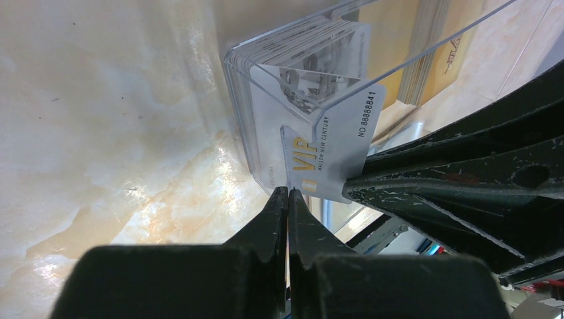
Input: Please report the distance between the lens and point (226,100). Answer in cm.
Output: 14.3 centimetres
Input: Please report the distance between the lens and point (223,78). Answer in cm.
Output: 13.5 centimetres
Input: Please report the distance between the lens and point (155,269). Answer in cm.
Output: 3.2 centimetres
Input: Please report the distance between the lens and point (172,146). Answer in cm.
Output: 13.8 centimetres
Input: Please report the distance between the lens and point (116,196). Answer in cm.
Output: 13.3 centimetres
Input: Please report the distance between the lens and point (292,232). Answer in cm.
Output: 8.8 centimetres
